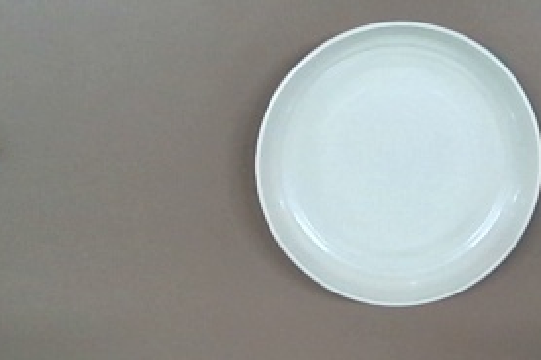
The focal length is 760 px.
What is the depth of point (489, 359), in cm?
58.4
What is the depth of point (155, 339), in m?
0.575
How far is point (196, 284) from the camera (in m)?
0.566
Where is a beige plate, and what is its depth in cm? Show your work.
Pixel: (398, 163)
Edge pixels: (398, 22), (398, 306)
Apparent size = 306 − 22 = 284 px
Real size ≈ 19.8 cm
Distance = focal length × real size / apparent size = 760 × 19.8 / 284 = 53.0 cm
